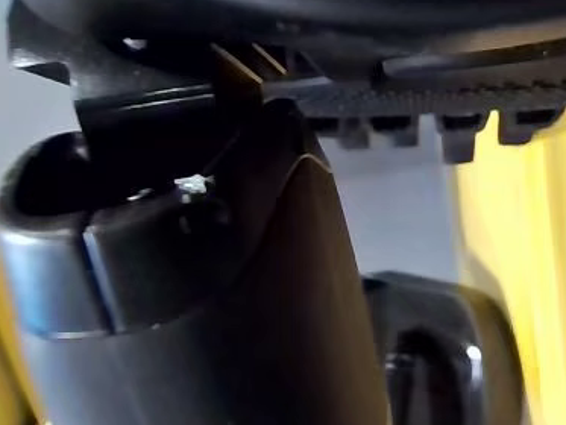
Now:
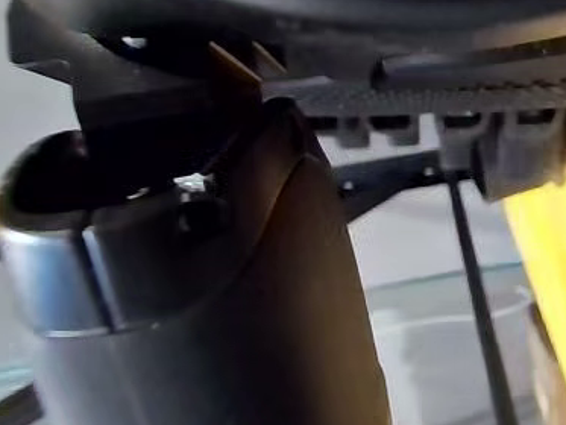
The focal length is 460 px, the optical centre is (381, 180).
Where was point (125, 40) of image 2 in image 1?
on the gripper
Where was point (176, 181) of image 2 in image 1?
on the gripper
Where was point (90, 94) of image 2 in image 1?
on the gripper
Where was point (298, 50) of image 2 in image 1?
on the gripper
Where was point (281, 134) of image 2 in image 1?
on the gripper
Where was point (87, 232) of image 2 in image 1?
on the gripper
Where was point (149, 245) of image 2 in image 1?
on the gripper
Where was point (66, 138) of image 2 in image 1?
on the gripper
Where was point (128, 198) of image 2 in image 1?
on the gripper
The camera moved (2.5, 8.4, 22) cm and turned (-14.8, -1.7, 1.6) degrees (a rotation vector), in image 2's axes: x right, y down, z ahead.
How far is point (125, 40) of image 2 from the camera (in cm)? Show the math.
In image 1: it moves with the camera, so can't triangulate
Depth by eye ~ 7.0 cm
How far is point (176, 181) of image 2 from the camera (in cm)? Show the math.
In image 1: it moves with the camera, so can't triangulate
Depth by eye ~ 5.4 cm
